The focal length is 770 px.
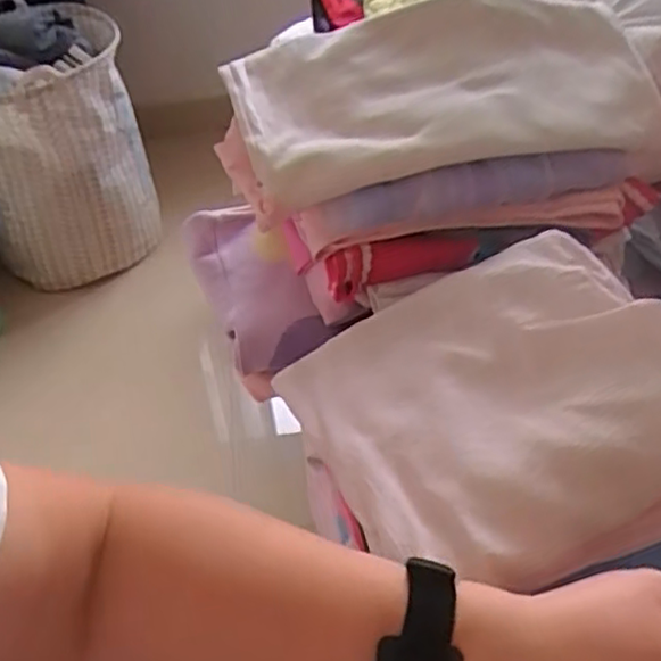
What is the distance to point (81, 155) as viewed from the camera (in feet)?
4.938

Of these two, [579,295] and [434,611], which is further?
[579,295]

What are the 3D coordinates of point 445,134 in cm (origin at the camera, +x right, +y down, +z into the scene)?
(8.8, -15.0, 58.9)

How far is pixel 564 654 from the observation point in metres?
0.324

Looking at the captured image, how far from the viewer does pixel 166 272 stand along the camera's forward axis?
1.698 meters

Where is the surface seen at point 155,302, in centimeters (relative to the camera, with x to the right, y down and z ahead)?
(-38.7, -6.3, 170.4)

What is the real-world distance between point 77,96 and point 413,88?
0.971m

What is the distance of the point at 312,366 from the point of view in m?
0.561

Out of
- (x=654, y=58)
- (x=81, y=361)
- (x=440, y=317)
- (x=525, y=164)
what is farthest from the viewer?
(x=81, y=361)

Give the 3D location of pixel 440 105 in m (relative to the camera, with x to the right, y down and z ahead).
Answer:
(0.087, -0.178, 0.608)

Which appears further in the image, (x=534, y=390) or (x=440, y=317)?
(x=440, y=317)

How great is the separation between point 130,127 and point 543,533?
1418mm

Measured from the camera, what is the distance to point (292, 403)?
539 mm

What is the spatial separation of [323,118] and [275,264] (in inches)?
6.25

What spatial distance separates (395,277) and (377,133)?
119 millimetres

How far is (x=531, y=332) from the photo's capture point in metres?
0.511

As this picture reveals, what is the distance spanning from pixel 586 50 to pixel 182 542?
56.2 centimetres

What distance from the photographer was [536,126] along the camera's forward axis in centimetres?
59.9

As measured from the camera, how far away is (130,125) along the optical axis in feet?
5.321

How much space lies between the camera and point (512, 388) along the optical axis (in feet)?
1.636

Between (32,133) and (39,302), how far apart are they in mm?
471

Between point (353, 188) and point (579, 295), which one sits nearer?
point (579, 295)

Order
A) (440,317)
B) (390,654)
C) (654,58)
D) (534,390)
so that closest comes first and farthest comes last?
(390,654) → (534,390) → (440,317) → (654,58)
